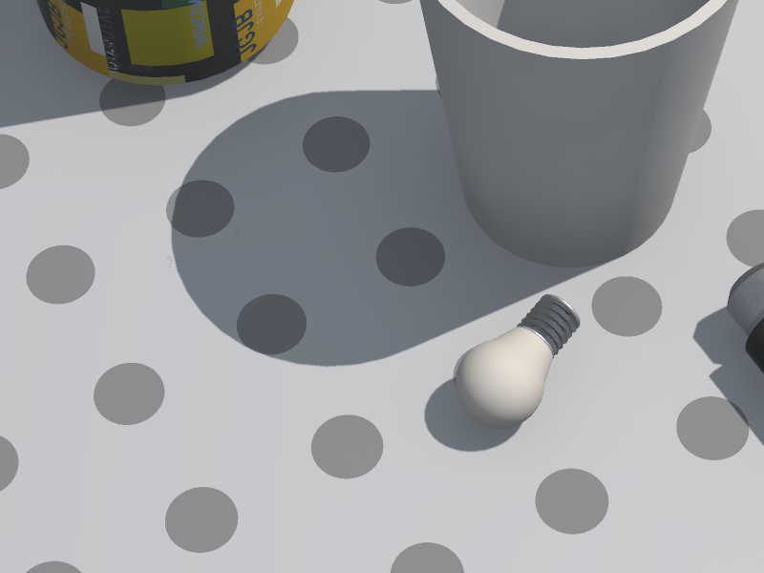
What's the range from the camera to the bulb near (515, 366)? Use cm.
62.9
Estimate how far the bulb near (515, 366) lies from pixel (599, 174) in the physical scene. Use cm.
4.9
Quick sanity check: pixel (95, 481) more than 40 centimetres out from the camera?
Yes
